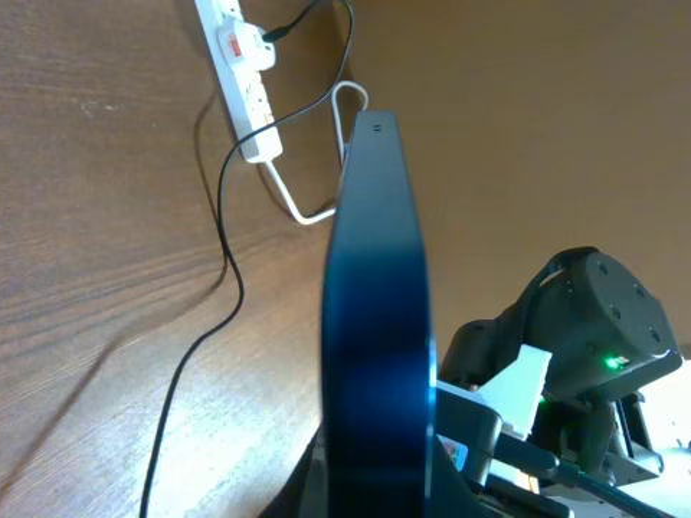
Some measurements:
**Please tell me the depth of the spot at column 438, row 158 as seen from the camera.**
87.8 cm.

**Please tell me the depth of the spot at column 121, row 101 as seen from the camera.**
41.8 cm.

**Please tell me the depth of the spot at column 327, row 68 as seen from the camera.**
83.0 cm.

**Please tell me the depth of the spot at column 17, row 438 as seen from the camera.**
29.9 cm.

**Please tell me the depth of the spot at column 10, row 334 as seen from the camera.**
30.7 cm.

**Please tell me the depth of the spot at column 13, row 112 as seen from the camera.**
33.5 cm.

